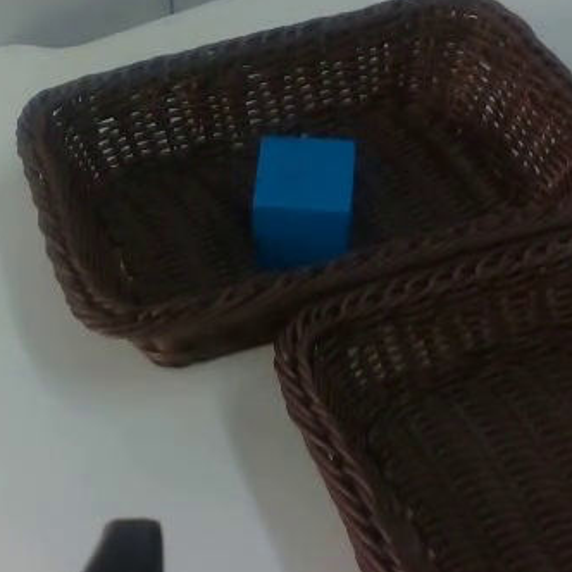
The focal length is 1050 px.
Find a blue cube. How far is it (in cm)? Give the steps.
Location: (305, 173)
Opposite edges: (253, 201), (353, 208)
Span in the image = sqrt((353 - 253)^2 + (208 - 201)^2) = 100 px
Physical span: about 4.9 cm
Depth = focal length * physical span / span in the image = 1050 * 4.9 / 100 = 51.5 cm
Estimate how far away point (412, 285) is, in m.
0.49
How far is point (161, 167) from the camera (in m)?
0.62
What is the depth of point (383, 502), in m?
0.44
